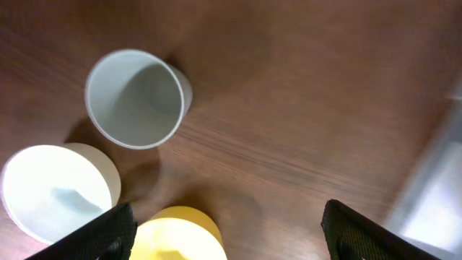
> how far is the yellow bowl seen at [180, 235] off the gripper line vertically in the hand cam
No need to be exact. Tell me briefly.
Looks like 186 millimetres down.
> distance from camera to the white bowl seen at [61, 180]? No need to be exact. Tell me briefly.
About 296 millimetres from the camera.
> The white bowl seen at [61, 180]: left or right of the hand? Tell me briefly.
The white bowl seen at [61, 180]? left.
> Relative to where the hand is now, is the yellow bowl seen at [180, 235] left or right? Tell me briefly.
Left for the yellow bowl seen at [180, 235].
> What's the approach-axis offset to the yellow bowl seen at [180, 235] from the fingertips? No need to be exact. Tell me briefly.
Around 144 millimetres forward.
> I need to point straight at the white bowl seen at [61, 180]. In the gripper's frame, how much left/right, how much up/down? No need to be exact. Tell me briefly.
Go 216 millimetres left and 115 millimetres down.
